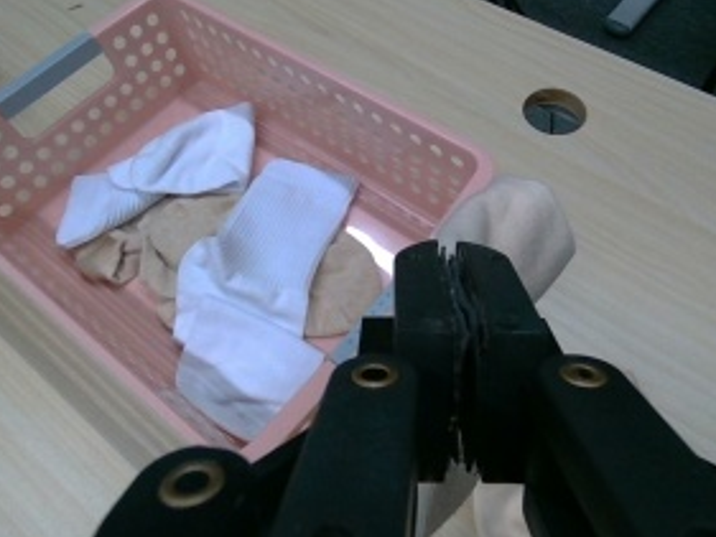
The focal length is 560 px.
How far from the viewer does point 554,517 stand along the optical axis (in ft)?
0.225

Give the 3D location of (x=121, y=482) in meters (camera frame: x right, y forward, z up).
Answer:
(-0.134, 0.328, -0.122)

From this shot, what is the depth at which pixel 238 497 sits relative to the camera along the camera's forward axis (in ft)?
0.191

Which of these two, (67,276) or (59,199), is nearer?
(67,276)

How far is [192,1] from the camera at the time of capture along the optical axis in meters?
0.397

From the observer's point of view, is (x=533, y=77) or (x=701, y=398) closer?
(x=701, y=398)

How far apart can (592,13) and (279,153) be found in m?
1.230

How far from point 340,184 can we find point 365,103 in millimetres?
71

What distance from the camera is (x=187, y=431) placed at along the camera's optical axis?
9.86 inches

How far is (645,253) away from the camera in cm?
35.6

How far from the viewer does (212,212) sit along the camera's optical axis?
0.384m

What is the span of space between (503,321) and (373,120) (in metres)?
0.289

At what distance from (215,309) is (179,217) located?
0.080 meters

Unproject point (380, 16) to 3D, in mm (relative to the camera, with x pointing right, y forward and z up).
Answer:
(21, 488, 226)

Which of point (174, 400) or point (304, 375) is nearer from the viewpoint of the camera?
point (174, 400)

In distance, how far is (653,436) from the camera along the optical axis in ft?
0.192

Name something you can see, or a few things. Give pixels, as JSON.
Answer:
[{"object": "beige sock", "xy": [515, 227]}]

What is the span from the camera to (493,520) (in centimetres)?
29.5
